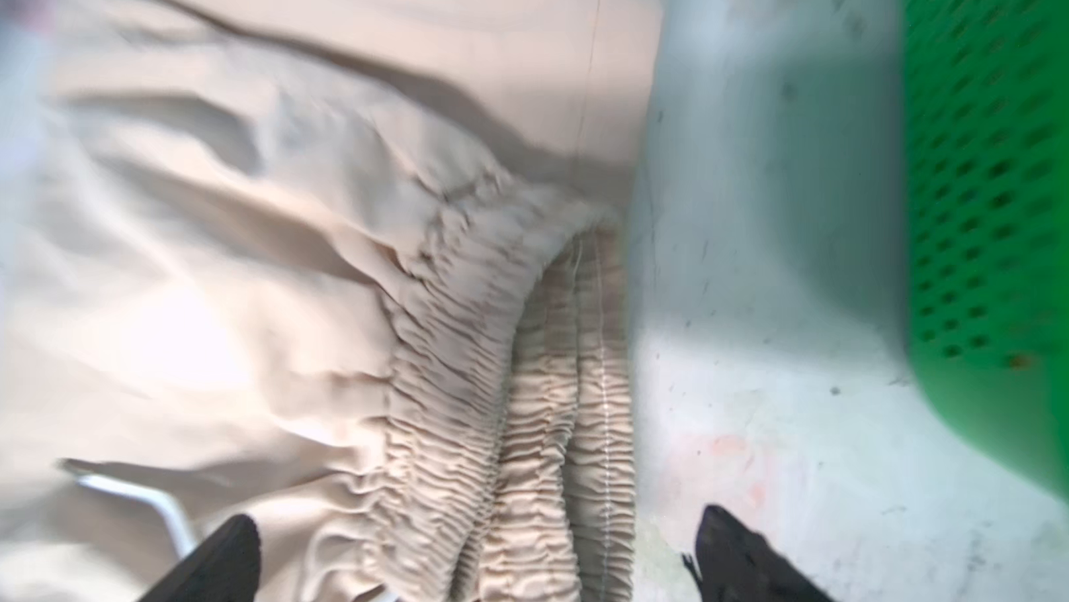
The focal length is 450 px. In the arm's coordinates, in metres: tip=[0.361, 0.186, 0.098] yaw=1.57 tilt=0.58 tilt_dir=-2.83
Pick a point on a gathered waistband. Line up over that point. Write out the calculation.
Gathered waistband: at (477, 379)
Going straight down, the gripper lands at: (489, 471)
Offset right in the picture ≈ -0.003 m
Offset up in the picture ≈ 0.025 m
Picture right, in the arm's axes = (cos(yaw), sin(yaw)) = (cos(1.57), sin(1.57)) = (0.001, 1.000)
Picture up, in the arm's axes = (-sin(yaw), cos(yaw)) = (-1.000, 0.001)
Move = offset right · picture right + offset up · picture up = -0.003 · (0.001, 1.000) + 0.025 · (-1.000, 0.001) = (-0.025, -0.003) m
Goal = tip + move = (0.361, 0.186) + (-0.025, -0.003) = (0.336, 0.183) m
Length of the move = √((-0.025)² + (-0.003)²) = 0.025 m
Lined up before the move (within 0.02 m)? 0.025 ≥ 0.02, so no
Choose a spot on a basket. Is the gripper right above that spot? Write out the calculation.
Basket: at (993, 138)
Going straight down, the gripper lands at: (489, 471)
Offset right in the picture ≈ 0.138 m
Offset up in the picture ≈ 0.088 m
Picture right, in the arm's axes = (cos(yaw), sin(yaw)) = (cos(1.57), sin(1.57)) = (0.001, 1.000)
Picture up, in the arm's axes = (-sin(yaw), cos(yaw)) = (-1.000, 0.001)
Move = offset right · picture right + offset up · picture up = 0.138 · (0.001, 1.000) + 0.088 · (-1.000, 0.001) = (-0.088, 0.138) m
Goal = tip + move = (0.361, 0.186) + (-0.088, 0.138) = (0.273, 0.324) m
Length of the move = √((-0.088)² + 0.138²) = 0.164 m
Lined up (within 0.02 m)? 0.164 ≥ 0.02, so no
